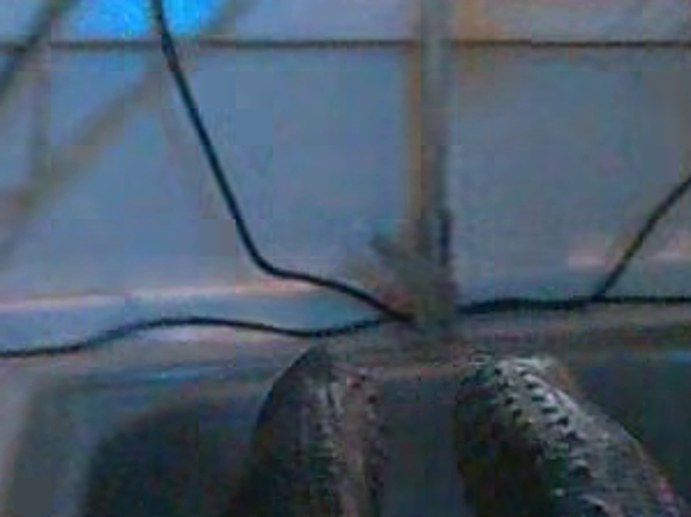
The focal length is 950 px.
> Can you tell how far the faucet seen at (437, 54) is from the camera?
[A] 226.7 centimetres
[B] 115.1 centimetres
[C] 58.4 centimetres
C
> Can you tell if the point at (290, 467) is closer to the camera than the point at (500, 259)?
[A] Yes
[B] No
A
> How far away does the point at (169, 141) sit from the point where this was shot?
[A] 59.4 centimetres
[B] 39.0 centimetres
A
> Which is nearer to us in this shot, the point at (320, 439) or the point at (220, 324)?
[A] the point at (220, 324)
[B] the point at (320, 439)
B
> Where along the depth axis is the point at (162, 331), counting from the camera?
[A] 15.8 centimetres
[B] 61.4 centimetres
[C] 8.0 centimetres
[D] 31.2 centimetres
B
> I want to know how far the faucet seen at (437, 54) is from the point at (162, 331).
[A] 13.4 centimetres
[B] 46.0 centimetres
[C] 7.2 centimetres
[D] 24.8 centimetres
D
